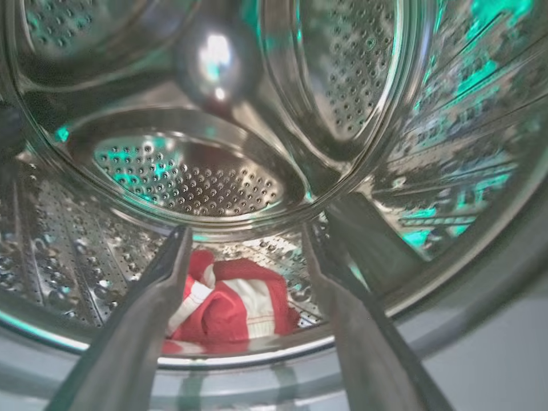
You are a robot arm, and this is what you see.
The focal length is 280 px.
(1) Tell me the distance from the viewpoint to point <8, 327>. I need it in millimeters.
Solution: 136 millimeters
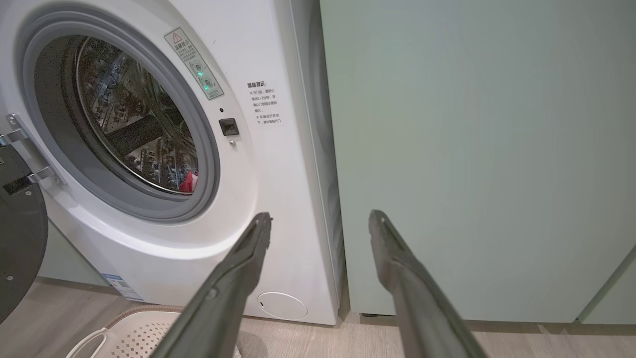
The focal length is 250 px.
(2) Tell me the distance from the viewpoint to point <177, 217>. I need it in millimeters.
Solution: 443 millimeters
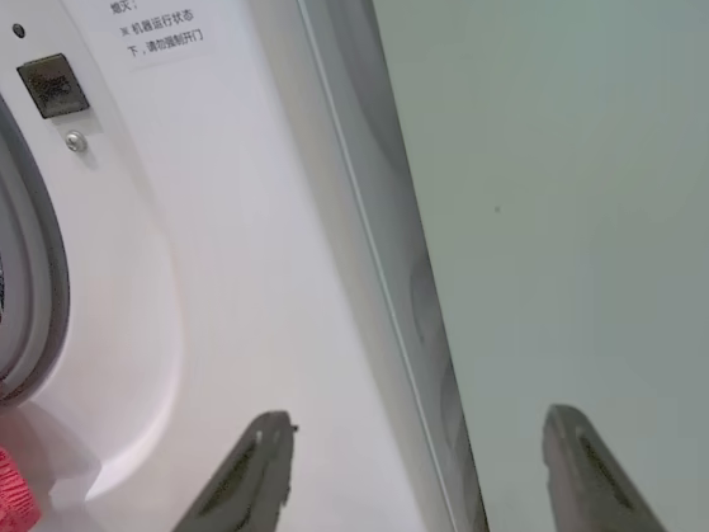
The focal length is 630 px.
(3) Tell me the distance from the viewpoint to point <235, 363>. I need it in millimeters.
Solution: 311 millimeters
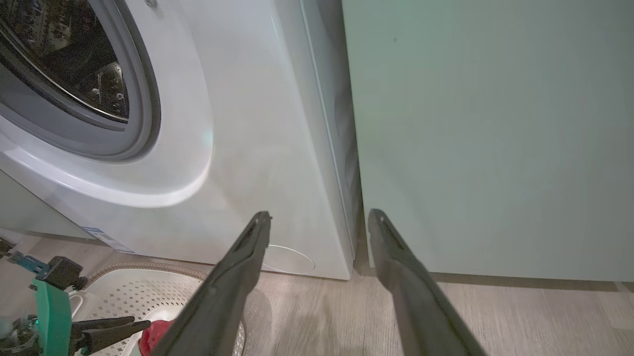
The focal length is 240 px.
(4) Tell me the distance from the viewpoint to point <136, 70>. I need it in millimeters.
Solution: 214 millimeters
